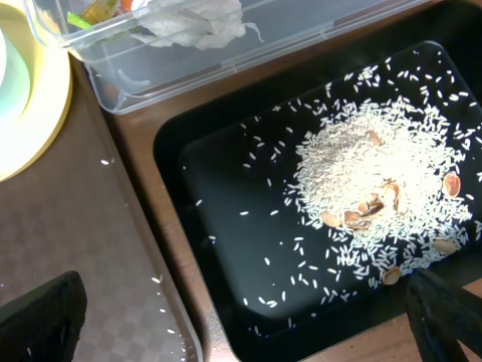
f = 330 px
The camera is separated from the black tray at x=203, y=144 by 27 centimeters.
Compared with the jaws, the black tray at x=203, y=144 is off to the left.
